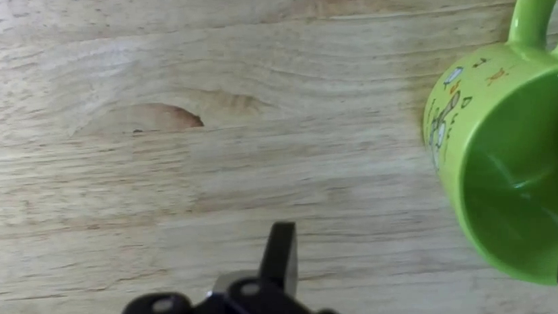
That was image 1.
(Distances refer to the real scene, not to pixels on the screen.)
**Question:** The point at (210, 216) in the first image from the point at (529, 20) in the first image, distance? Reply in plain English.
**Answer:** ~20.0 cm

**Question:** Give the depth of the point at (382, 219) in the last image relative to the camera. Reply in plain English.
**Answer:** The point at (382, 219) in the last image sits about 28.2 cm away.

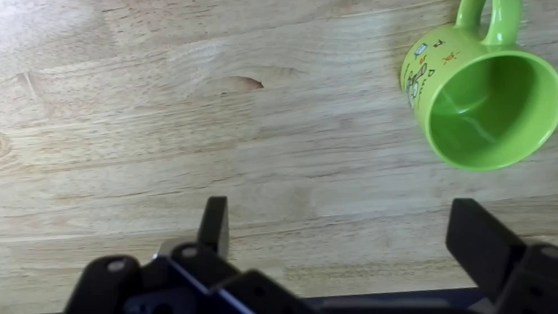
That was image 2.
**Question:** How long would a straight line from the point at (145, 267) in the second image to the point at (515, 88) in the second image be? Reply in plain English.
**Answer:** Looks like 30.8 cm.

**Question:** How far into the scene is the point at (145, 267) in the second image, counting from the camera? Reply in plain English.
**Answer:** Maybe 11.5 cm.

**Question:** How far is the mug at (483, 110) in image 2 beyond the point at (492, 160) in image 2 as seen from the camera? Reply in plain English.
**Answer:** Approximately 5.3 cm.

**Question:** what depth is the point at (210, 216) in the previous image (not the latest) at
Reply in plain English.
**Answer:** I'd estimate 29.8 cm.

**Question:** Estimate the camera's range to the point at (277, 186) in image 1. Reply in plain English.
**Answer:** 28.6 cm, roughly.

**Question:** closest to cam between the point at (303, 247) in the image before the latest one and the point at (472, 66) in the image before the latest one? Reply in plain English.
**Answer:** The point at (472, 66) in the image before the latest one, it seems.

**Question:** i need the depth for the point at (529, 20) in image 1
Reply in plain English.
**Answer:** That's 21.6 cm.

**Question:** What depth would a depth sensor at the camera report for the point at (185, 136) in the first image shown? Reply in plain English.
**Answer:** Depth: 28.5 cm.

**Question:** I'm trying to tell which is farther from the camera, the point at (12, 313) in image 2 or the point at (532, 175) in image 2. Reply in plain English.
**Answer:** It would be the point at (12, 313) in image 2.

